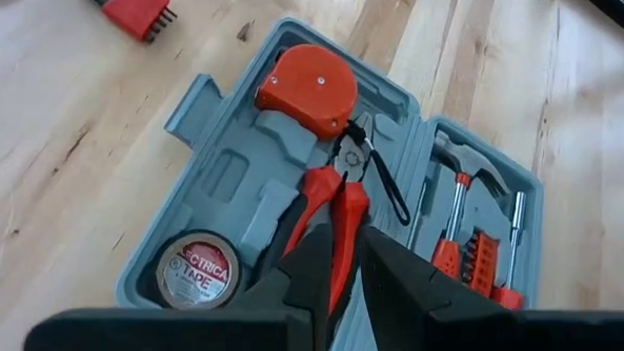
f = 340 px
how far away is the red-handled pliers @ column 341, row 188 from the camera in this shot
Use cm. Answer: Somewhere near 22 cm.
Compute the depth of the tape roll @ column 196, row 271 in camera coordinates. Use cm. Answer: 18 cm, roughly.
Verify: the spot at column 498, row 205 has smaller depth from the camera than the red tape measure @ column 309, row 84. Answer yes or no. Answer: No.
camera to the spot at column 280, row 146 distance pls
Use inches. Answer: Approximately 9 in.
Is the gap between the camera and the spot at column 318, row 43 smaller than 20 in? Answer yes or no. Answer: Yes.
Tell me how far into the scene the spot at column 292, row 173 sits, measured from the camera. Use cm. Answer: 22 cm, roughly.
